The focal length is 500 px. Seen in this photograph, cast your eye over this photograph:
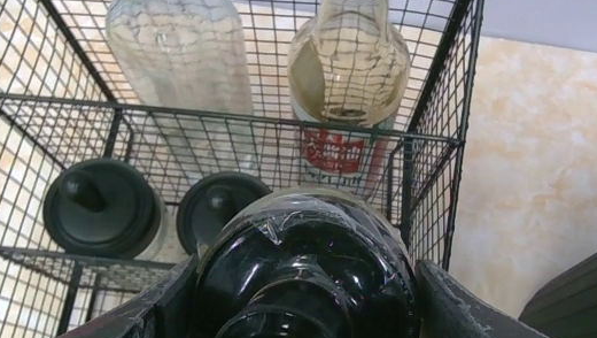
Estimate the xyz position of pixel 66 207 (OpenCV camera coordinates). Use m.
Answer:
(-0.133, 0.022, 0.289)

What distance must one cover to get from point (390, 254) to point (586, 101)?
1.506ft

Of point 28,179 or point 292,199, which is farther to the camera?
point 28,179

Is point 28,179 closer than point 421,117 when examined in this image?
No

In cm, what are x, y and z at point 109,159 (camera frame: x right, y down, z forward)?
(-11.3, -0.5, 30.3)

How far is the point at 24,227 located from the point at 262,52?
0.270m

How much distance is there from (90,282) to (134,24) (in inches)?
10.44

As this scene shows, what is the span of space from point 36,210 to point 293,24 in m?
0.302

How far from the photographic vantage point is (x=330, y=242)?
0.395 feet

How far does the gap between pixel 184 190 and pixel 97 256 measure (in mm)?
165

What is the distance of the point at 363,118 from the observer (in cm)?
26.3

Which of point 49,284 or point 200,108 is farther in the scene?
point 49,284

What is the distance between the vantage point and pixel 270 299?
102 millimetres

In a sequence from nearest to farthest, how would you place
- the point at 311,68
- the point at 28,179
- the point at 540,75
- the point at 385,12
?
the point at 385,12
the point at 311,68
the point at 28,179
the point at 540,75

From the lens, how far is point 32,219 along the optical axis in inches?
17.35

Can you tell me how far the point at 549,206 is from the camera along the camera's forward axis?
44.3 centimetres

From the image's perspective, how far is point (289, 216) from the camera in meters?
0.127

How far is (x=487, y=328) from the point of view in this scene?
0.090 metres

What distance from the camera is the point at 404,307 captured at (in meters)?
0.119

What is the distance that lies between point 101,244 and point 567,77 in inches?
18.20

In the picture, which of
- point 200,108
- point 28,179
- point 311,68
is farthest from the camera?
point 28,179

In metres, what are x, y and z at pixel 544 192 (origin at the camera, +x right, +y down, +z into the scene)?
(0.229, 0.022, 0.448)

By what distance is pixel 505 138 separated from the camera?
471 millimetres
